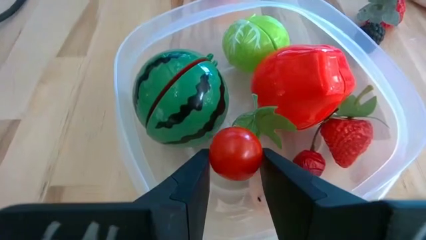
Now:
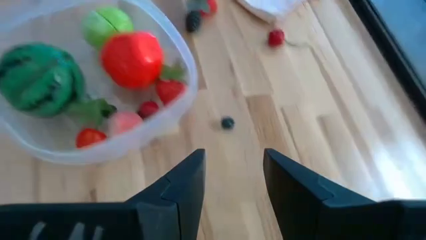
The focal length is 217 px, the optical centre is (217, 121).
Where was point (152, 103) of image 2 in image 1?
[316, 155]
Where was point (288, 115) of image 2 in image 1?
out of view
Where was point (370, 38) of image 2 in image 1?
out of view
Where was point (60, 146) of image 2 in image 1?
hidden
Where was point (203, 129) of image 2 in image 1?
hidden
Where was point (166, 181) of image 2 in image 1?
on the gripper
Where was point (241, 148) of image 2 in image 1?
out of view
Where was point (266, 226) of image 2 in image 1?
out of view
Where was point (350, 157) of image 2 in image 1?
out of view
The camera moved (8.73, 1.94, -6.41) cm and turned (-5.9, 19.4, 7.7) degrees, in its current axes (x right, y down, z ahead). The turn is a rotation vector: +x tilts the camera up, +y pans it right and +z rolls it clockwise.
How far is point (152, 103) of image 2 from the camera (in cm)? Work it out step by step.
Same point in image 1: (316, 155)
Lens distortion: small
Corrected for the turn = (316, 155) rotated by (5.9, -19.4, -7.7) degrees = (238, 123)
Disparity in x = 238 − 152 = 86 px
Pixels from centre = 238 − 217 = 21 px
Depth = (focal length × move right − pixels from centre × move ahead) / disparity = (217 × 8.73 − 21 × (-6.41)) / 86 = (1894.41 − (-134.61)) / 86 = 2029.02 / 86 = 23.6 cm
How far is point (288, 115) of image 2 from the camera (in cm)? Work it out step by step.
Same point in image 1: out of view, so can't triangulate
Depth ≈ 27.6 cm
